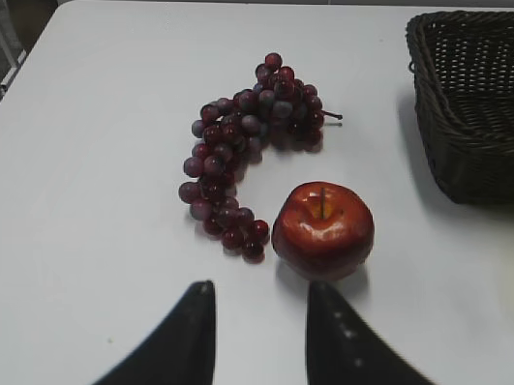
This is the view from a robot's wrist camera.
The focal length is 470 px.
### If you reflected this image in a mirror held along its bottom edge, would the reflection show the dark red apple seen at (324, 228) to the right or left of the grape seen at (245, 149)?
Right

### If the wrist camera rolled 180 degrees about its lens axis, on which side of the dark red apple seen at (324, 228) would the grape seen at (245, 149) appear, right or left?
Right

